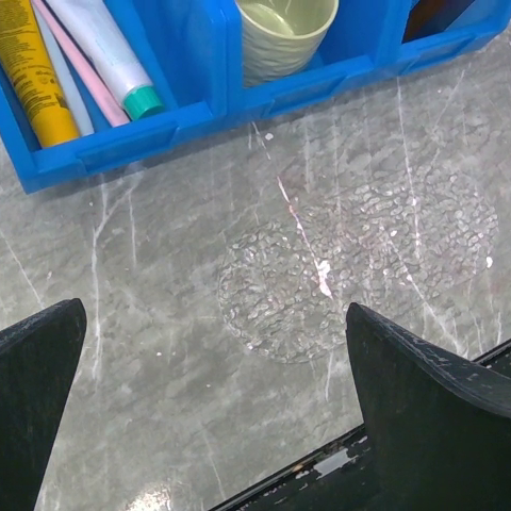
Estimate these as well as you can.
Operator: Tell me the distance from the camera to the yellow tube. (Unit: m)
Robot: around 0.330 m
Operator: Where does the yellow tube sit, left or right, with respect to the gripper?
Robot: left
